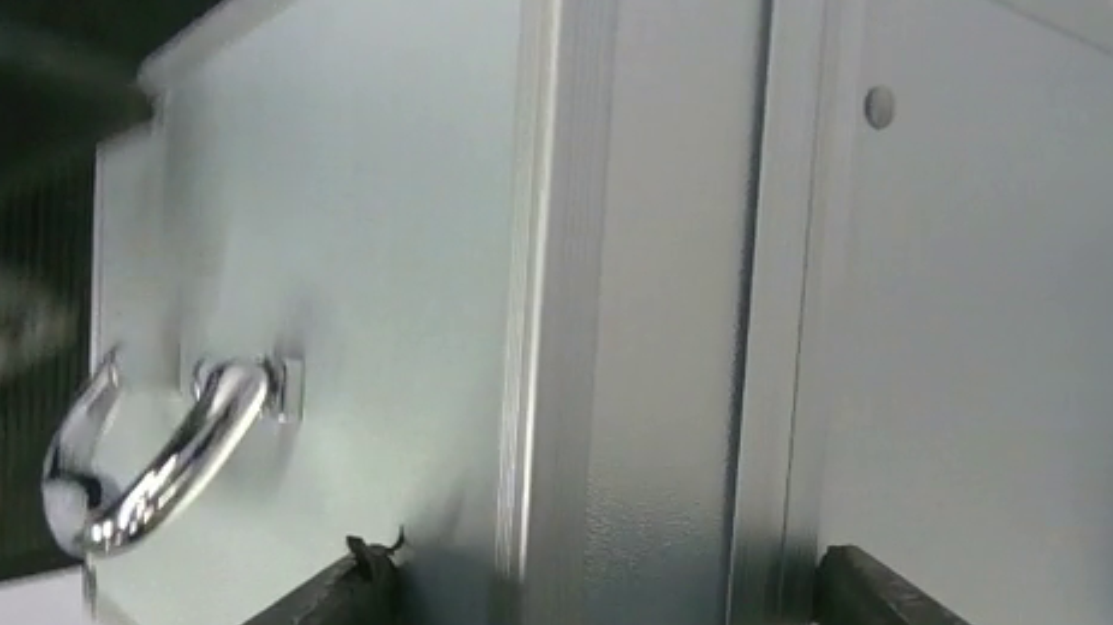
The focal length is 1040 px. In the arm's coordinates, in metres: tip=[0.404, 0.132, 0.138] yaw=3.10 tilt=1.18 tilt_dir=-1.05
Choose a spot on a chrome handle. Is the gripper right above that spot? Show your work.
Chrome handle: pixel (188, 460)
Where the gripper would land: (607, 569)
Offset right in the image ≈ -0.066 m
Offset up in the image ≈ 0.016 m
Image right, in the arm's axes = (cos(yaw), sin(yaw)) = (cos(3.10), sin(3.10)) = (-0.999, 0.042)
Image up, in the arm's axes = (-sin(yaw), cos(yaw)) = (-0.042, -0.999)
Move = offset right * image right + offset up * image up = -0.066 * (-0.999, 0.042) + 0.016 * (-0.042, -0.999) = (0.065, -0.019) m
New position = tip + move = (0.404, 0.132) + (0.065, -0.019) = (0.469, 0.113) m
Length of the move = sqrt(0.065^2 + (-0.019)^2) = 0.068 m
Lined up (within 0.02 m)? 0.068 >= 0.02, so no
